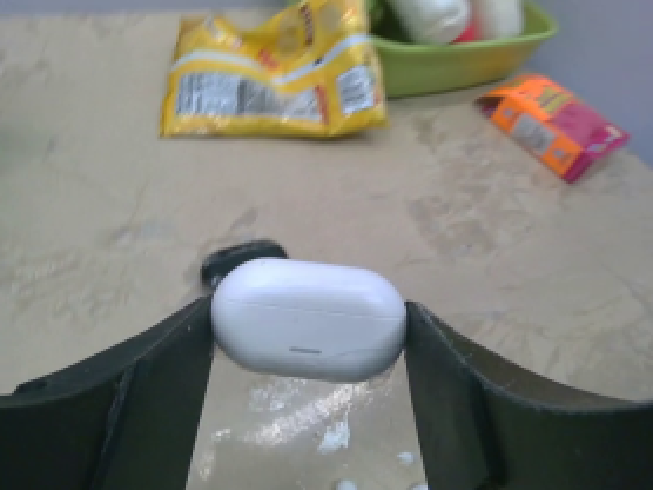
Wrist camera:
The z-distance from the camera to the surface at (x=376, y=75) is 16.3in.
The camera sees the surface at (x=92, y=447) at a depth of 2.8in.
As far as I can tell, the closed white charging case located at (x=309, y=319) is 5.0in from the camera.
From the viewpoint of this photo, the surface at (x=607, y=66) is 22.7in away.
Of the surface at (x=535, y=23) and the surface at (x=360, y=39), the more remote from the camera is the surface at (x=535, y=23).
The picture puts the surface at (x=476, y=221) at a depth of 15.9in.
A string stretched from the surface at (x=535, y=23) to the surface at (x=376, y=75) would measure 13.2in.
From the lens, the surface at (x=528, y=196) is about 17.5in away.
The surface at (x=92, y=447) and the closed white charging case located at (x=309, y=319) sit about 2.7in from each other.
